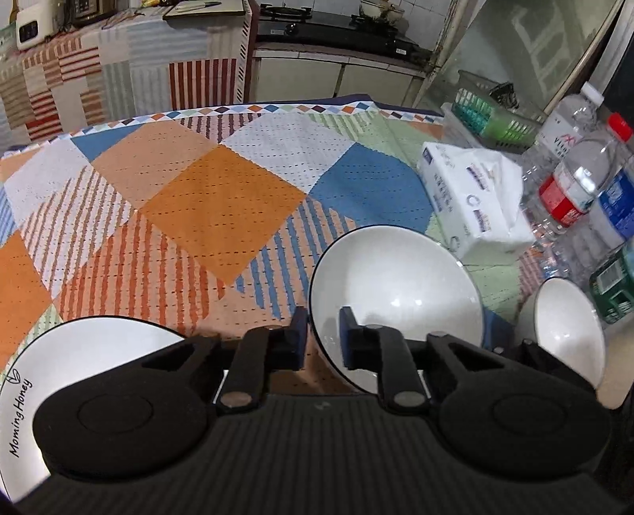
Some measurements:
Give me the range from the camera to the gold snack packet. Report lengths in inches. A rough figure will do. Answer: not in frame
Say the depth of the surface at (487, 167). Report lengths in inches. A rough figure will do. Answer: 11 inches
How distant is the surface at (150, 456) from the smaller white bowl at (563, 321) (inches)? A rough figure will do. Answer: 13 inches
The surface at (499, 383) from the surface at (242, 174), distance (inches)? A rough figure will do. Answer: 11 inches
